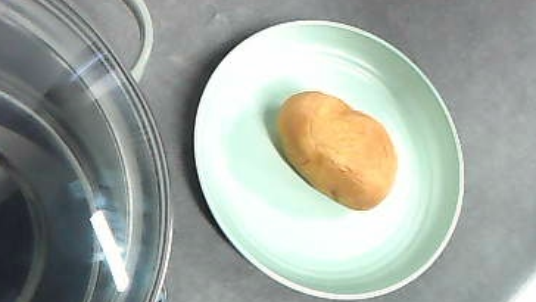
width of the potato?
About 6.0 cm.

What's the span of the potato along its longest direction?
Roughly 9.3 cm at its longest.

